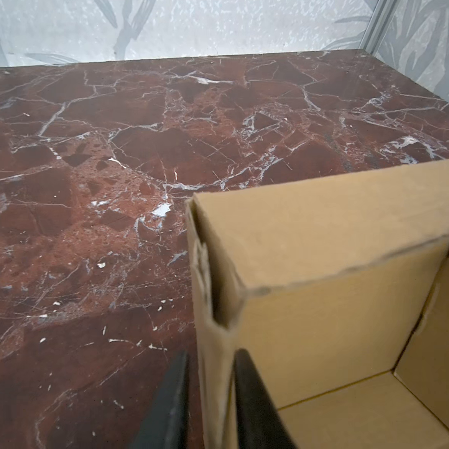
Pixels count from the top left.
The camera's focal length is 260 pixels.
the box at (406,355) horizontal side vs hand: right
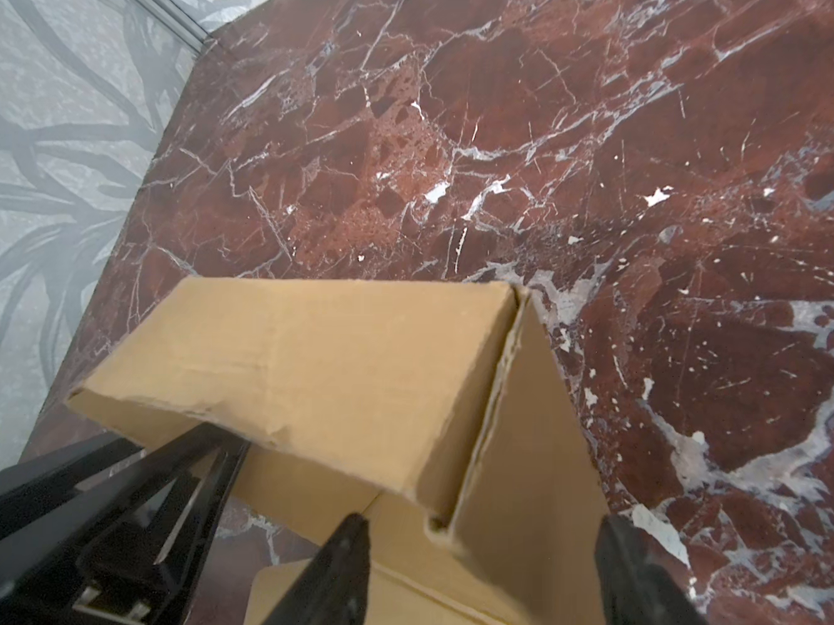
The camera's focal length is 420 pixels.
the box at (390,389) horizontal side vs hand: left
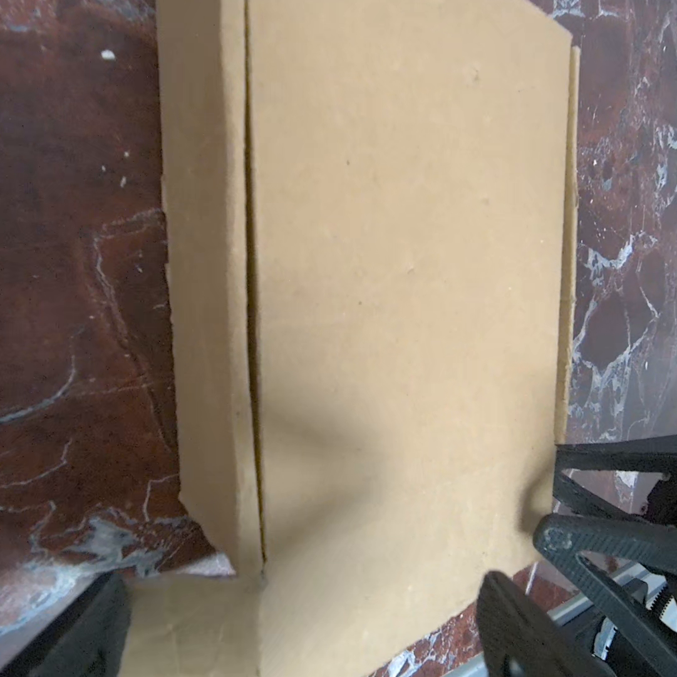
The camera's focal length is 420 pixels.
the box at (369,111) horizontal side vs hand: right
